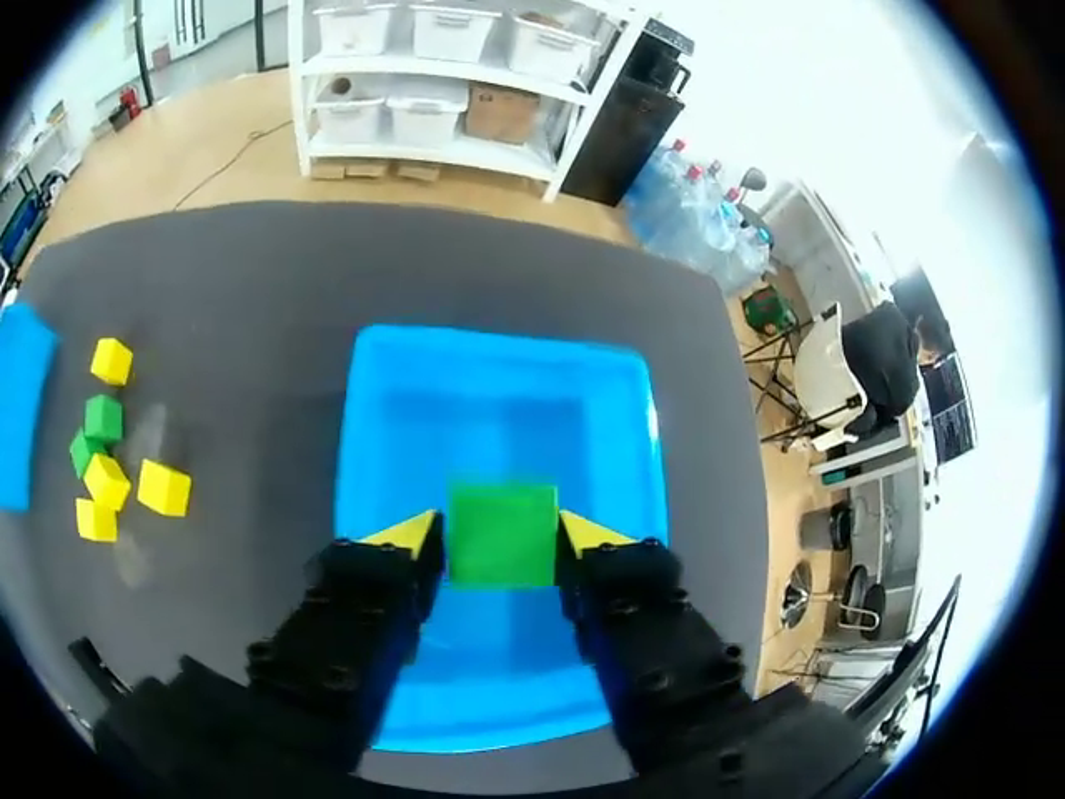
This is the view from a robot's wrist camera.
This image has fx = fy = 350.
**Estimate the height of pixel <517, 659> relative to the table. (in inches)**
Its height is 0.0 in.

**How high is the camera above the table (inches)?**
It's 9.2 in up.

